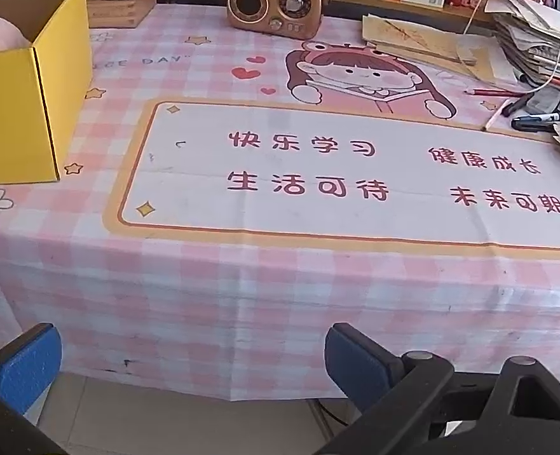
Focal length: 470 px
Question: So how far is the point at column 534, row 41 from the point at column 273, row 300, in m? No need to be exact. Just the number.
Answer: 0.61

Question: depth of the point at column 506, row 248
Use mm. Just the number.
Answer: 367

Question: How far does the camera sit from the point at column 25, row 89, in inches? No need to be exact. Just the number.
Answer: 12

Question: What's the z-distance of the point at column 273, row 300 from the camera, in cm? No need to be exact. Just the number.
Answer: 34

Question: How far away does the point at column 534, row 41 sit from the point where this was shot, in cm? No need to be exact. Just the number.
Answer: 63

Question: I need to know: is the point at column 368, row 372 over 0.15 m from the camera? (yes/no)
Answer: No.

